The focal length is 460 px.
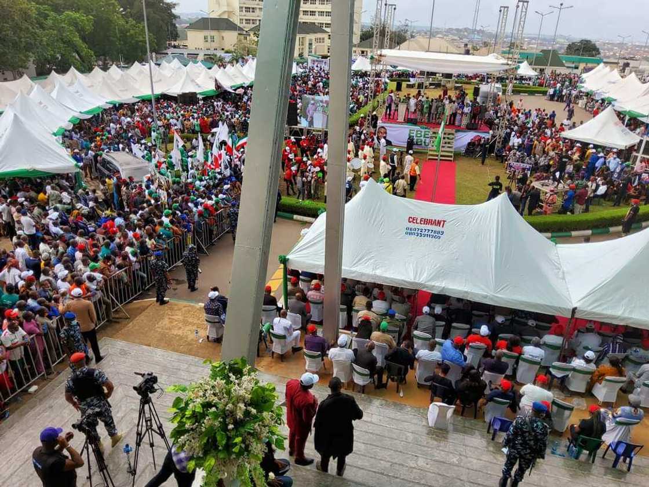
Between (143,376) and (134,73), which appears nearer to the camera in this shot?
(143,376)

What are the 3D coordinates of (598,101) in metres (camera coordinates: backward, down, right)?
(-39.88, -12.36, 23.78)

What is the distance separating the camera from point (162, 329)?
9.80 meters

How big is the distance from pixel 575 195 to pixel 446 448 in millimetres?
14445

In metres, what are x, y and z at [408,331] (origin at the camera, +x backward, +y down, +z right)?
(-10.23, 1.97, 1.87)

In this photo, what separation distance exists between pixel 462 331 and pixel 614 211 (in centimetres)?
1190

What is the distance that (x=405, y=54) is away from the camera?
26.4 metres

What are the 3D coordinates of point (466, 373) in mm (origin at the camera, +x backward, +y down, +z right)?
(-7449, 2111, 2308)

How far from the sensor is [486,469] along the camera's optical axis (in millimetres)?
6293

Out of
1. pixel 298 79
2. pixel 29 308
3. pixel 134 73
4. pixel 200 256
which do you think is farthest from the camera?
pixel 298 79

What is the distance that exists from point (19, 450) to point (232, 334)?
3.82 metres

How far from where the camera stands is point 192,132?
29.3 m

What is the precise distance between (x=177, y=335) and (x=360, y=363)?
4.13m

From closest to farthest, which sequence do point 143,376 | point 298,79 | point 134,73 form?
point 143,376
point 134,73
point 298,79

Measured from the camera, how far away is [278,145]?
5039 mm

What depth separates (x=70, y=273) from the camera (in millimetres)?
9453

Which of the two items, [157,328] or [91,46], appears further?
[91,46]

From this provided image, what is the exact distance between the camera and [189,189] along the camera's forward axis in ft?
51.5

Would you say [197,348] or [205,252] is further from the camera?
[205,252]

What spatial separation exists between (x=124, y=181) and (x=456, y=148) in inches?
698

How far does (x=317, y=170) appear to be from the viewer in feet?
62.2

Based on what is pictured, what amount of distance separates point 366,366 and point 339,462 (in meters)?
2.12

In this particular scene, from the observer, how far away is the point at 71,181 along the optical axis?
18.5 m
